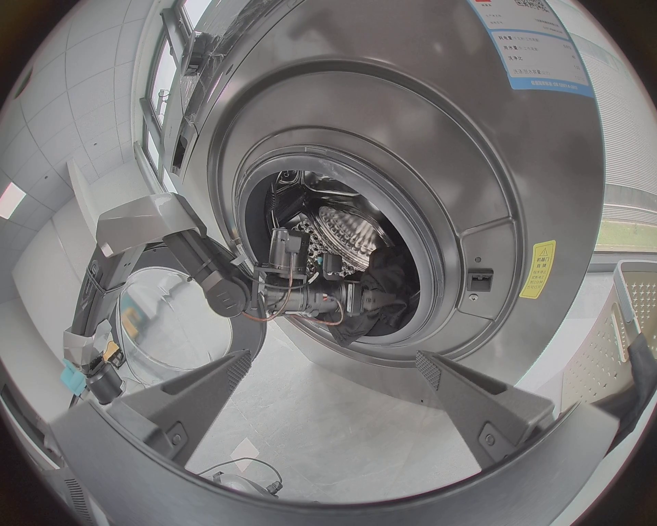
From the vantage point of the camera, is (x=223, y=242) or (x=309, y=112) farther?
(x=223, y=242)

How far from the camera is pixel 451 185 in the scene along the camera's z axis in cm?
10.0

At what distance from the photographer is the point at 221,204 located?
275 millimetres

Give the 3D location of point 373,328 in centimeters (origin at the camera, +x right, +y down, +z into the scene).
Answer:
(7.8, 11.5, 29.5)

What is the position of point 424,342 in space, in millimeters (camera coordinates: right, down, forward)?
(132, 109, 214)

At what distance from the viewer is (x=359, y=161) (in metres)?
0.126

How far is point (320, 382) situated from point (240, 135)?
27.78 inches

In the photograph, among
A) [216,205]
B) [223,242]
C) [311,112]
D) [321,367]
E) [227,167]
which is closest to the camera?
[311,112]

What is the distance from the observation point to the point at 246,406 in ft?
1.824

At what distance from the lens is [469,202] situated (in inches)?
3.89

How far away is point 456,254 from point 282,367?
776mm

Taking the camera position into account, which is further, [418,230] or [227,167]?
[227,167]

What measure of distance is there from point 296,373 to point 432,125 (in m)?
0.783

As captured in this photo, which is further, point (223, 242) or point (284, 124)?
point (223, 242)

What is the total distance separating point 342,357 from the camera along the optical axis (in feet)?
1.314

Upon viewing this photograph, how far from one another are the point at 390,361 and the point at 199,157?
0.480 meters

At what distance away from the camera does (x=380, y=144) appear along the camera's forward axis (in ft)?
0.362

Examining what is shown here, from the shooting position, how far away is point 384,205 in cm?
13.5

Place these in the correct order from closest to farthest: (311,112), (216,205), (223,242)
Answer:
(311,112) → (216,205) → (223,242)

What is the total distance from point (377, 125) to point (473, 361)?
11.28 inches

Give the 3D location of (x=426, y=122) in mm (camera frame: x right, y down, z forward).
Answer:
(60, -86, 83)

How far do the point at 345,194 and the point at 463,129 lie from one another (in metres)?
0.411

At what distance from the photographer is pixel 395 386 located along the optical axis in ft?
1.188
